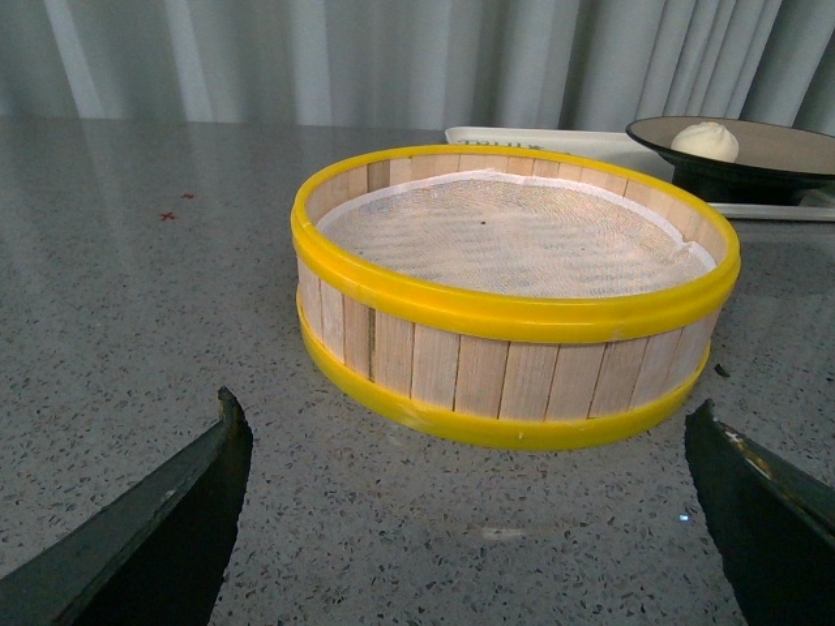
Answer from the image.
Question: Forward distance along the gripper's axis, fingertips to the yellow-rimmed wooden steamer basket at pixel (x=497, y=371)? Reply in plain English.
Answer: Roughly 7.6 centimeters.

Question: Looking at the gripper, is the yellow-rimmed wooden steamer basket at pixel (x=497, y=371) off to its left or its right? Reply in plain English.
Answer: Right!

